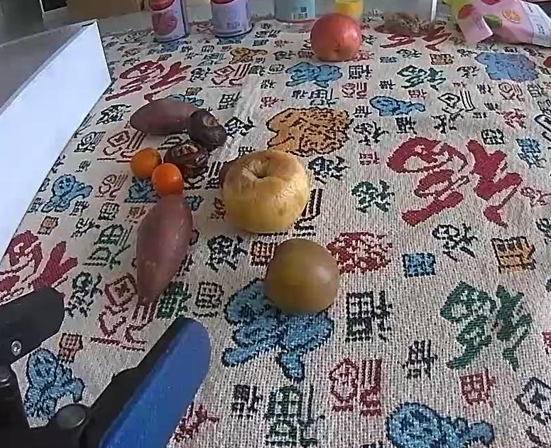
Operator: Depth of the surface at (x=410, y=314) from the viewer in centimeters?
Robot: 27.5
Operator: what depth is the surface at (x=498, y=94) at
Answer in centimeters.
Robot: 45.7
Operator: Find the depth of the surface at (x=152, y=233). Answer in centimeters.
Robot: 31.7
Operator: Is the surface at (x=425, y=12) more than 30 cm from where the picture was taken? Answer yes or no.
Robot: yes
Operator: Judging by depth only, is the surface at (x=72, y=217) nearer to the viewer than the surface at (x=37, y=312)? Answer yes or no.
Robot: no
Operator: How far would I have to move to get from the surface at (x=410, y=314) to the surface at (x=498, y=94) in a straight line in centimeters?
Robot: 33.3
